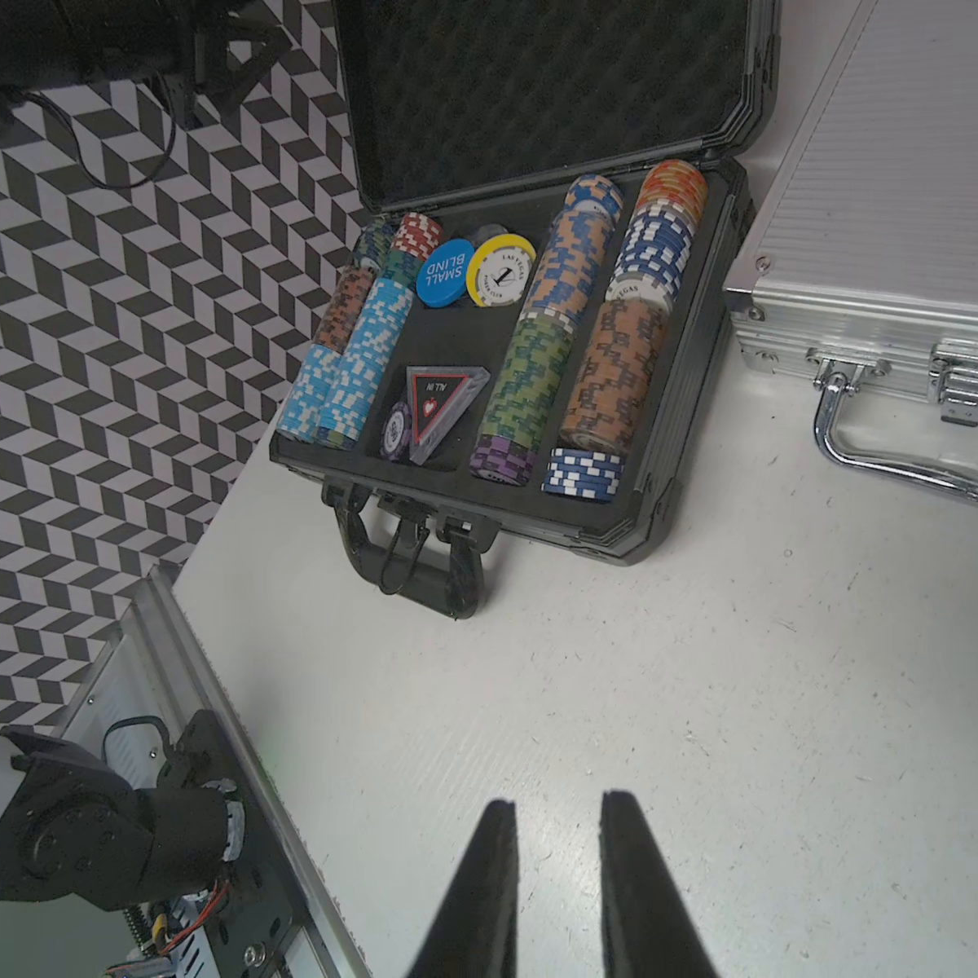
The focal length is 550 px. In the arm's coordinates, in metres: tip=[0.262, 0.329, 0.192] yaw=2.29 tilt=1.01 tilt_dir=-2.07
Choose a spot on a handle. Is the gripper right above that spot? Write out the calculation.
Handle: pixel (388, 565)
Spot straight below the gripper: (716, 800)
Offset right in the picture: about -0.172 m
Offset up in the picture: about 0.120 m
Picture right, in the arm's axes = (cos(yaw), sin(yaw)) = (cos(2.29), sin(2.29)) = (-0.659, 0.752)
Picture up, in the arm's axes = (-sin(yaw), cos(yaw)) = (-0.752, -0.659)
Move = offset right * picture right + offset up * picture up = -0.172 * (-0.659, 0.752) + 0.120 * (-0.752, -0.659) = (0.023, -0.208) m
Goal = tip + move = (0.262, 0.329) + (0.023, -0.208) = (0.285, 0.121) m
Length of the move = sqrt(0.023^2 + (-0.208)^2) = 0.209 m
Lined up (within 0.02 m)? 0.209 >= 0.02, so no
